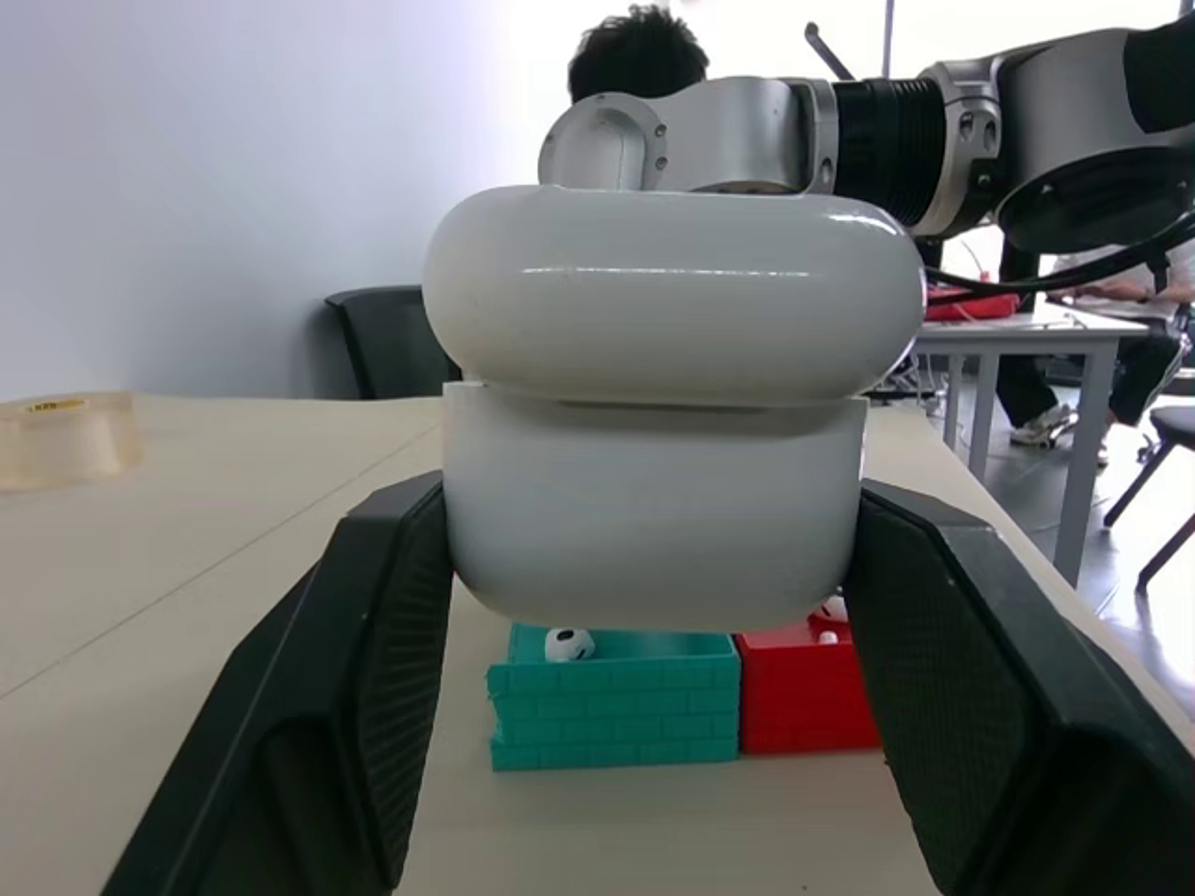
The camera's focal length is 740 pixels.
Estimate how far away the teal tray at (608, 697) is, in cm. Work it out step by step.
Real size ≈ 7.3 cm
Edge pixels: (490, 697), (740, 697)
Size in pixels = 740 - 490 = 250 px
Distance from the camera = focal length · real size / size in pixels = 740 · 7.3 / 250 = 21.6 cm
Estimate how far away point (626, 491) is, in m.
0.084
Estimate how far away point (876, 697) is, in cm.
8.5
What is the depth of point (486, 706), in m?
0.254
